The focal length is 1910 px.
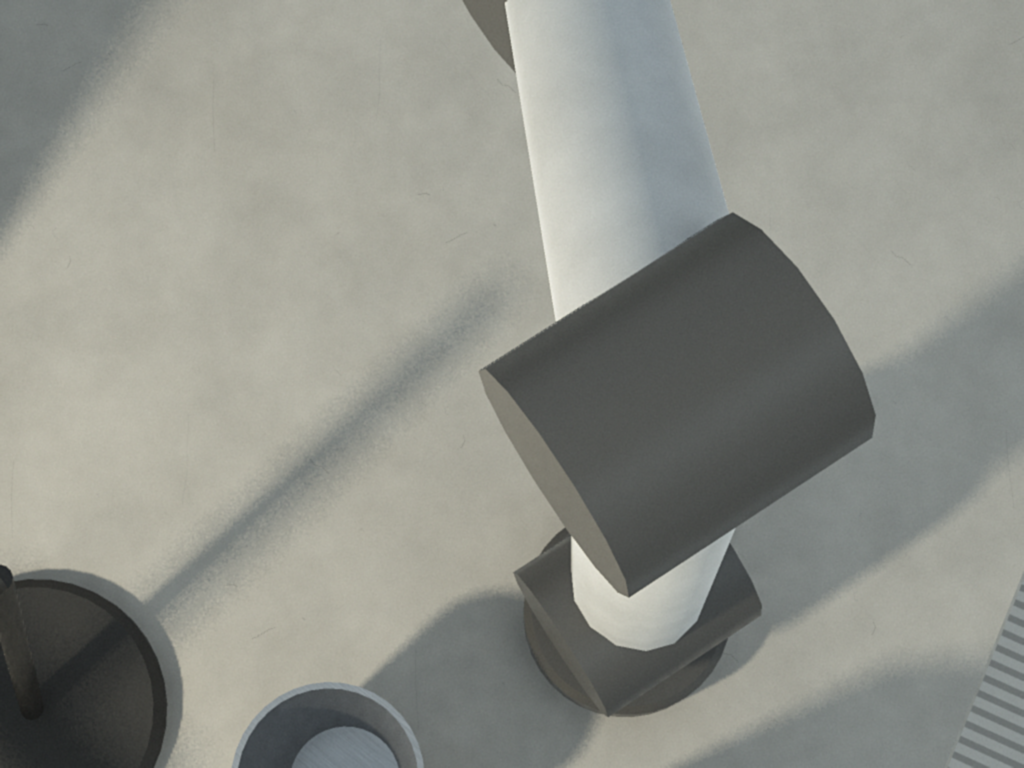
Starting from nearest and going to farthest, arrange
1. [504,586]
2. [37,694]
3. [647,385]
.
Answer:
[647,385] → [37,694] → [504,586]

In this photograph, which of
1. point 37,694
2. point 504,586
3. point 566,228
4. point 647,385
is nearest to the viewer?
point 647,385

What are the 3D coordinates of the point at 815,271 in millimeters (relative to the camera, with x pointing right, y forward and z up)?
(169, 1066, 63)

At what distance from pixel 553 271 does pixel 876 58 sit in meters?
0.533

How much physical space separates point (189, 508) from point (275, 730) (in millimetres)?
151

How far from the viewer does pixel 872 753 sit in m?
1.008

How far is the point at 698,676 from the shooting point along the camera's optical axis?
3.222 ft

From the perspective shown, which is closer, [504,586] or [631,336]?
[631,336]

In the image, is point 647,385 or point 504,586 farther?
point 504,586

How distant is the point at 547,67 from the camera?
2.215 ft

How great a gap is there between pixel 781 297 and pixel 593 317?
2.17 inches

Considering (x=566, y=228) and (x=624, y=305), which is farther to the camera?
(x=566, y=228)

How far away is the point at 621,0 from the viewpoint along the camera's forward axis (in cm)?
68.7

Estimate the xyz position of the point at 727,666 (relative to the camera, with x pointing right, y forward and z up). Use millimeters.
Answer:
(115, 1018, -150)

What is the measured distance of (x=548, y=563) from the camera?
0.902 metres

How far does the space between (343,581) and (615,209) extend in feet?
1.540

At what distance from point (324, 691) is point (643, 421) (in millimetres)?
422

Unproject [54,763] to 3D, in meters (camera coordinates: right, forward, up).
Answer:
(-0.236, 0.988, -0.196)

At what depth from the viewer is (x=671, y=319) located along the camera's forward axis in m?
0.549

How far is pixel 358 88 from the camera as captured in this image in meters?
1.088

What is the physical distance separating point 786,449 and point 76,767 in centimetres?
55.9

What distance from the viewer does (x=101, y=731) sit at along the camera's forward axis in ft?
3.253

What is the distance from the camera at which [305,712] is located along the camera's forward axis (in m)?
0.951
